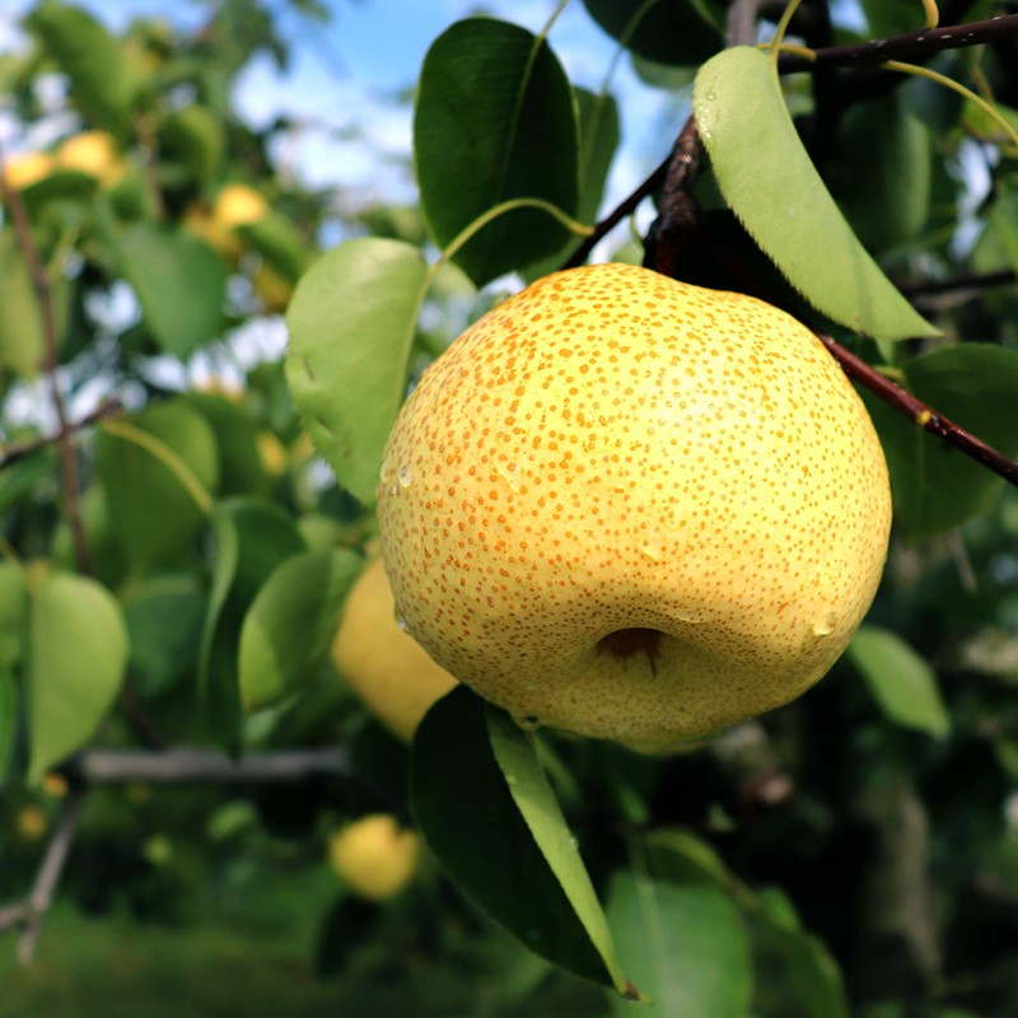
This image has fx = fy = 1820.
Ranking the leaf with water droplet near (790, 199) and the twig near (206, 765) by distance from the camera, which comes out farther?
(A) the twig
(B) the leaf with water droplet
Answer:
A
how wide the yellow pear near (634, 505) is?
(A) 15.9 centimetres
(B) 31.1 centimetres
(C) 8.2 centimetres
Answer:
C
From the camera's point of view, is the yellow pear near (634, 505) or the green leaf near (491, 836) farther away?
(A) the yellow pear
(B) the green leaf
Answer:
B
